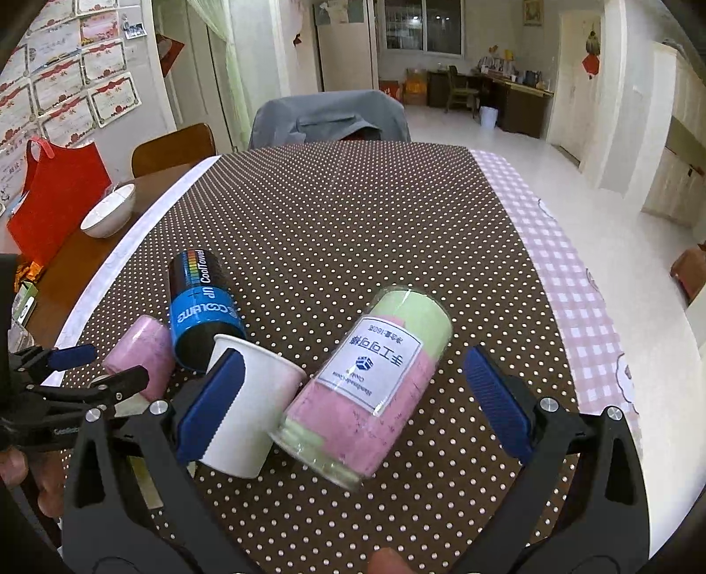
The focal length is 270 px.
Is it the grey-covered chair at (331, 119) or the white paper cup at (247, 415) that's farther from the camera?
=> The grey-covered chair.
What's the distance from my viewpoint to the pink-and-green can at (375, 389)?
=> 13.9cm.
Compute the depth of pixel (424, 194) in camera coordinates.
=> 39.1cm.
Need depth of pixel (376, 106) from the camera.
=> 71.2cm.
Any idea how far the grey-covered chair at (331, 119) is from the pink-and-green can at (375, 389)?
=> 81.0cm.
